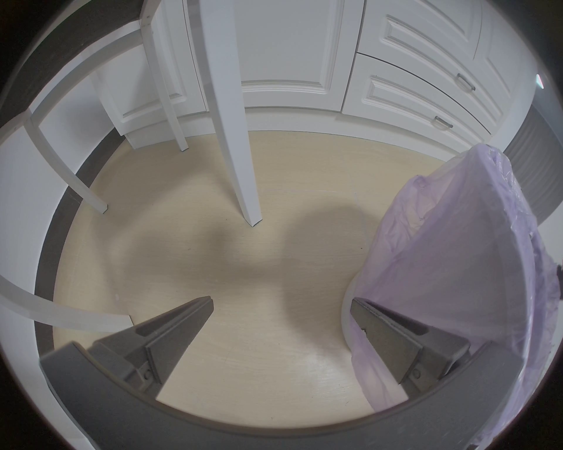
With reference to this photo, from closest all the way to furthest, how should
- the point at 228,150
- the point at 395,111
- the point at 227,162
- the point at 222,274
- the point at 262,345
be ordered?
the point at 228,150 < the point at 227,162 < the point at 262,345 < the point at 222,274 < the point at 395,111

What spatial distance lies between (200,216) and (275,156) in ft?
0.805

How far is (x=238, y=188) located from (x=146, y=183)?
14.73 inches

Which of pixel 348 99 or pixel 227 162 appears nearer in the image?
pixel 227 162

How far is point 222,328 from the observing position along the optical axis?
7.88 inches

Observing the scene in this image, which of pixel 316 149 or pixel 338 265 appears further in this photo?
pixel 316 149

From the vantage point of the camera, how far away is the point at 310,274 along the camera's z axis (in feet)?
0.805

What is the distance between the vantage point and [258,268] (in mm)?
248

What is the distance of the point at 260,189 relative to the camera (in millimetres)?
329

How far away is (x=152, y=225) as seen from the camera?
281 mm

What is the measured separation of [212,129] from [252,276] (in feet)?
1.581

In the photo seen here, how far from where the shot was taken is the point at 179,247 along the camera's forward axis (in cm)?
26.0

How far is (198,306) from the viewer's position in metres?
0.078

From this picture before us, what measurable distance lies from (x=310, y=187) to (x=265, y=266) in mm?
201

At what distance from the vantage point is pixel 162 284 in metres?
0.225

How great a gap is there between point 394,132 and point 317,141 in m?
0.293

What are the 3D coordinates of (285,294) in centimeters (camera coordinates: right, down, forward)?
(0.7, 11.0, 22.9)

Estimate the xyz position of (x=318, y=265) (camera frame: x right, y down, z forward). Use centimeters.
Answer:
(6.3, 6.9, 25.2)

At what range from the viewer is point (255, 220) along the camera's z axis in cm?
27.4

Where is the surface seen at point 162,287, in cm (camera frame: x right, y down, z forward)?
(-21.8, 11.4, 22.2)

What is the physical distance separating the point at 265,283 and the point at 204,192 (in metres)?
0.246

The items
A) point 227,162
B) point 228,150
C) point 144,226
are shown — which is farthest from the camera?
point 144,226

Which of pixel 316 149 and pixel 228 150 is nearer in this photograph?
pixel 228 150
